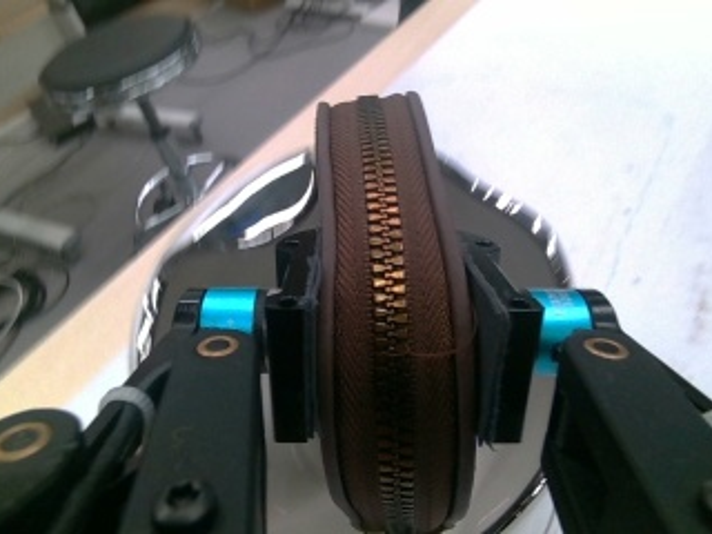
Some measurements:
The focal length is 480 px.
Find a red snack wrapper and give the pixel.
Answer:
This photo doesn't show any red snack wrapper.
brown zippered pouch visible? (yes/no)
Answer:
Yes
